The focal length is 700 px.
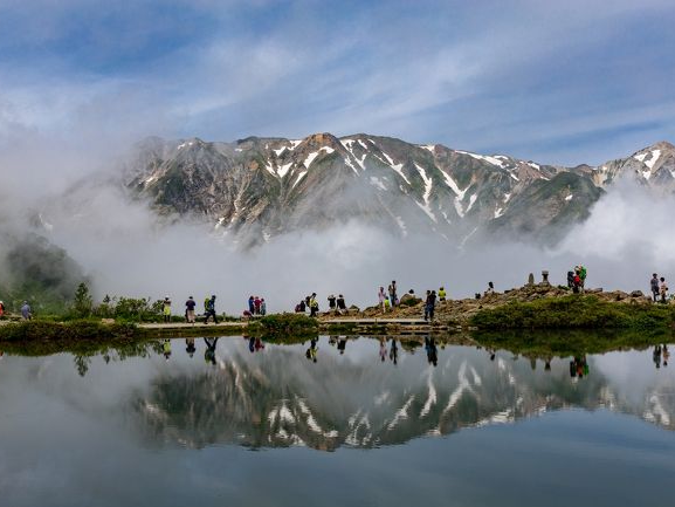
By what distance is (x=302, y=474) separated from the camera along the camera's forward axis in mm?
17024

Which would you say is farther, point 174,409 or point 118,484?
point 174,409

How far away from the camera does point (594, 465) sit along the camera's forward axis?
1744cm

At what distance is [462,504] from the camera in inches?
583

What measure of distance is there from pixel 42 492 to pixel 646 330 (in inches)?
2057

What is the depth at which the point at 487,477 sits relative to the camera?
1650 centimetres

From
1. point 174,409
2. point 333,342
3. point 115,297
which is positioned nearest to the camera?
point 174,409

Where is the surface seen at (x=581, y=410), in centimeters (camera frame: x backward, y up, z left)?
(-2388, -537, -836)

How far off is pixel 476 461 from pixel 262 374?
17478 mm

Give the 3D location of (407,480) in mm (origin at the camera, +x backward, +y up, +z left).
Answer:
(-16418, -5351, -1653)

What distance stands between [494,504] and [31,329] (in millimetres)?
51389

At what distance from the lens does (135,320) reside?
70.0 m

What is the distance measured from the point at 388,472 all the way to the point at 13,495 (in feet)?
28.9

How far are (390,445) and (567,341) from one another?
3135cm

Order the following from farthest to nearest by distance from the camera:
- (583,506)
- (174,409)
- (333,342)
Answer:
(333,342), (174,409), (583,506)

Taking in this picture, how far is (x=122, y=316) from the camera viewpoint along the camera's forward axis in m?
70.8

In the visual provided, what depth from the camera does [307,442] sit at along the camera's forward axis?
20337 millimetres

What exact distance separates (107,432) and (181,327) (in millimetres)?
40591

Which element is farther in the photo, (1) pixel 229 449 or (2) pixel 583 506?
(1) pixel 229 449

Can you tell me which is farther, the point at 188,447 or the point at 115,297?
the point at 115,297

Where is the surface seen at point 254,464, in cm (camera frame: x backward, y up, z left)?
(-1806, -547, 216)

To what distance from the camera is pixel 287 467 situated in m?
17.7

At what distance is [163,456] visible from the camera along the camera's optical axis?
19.0m
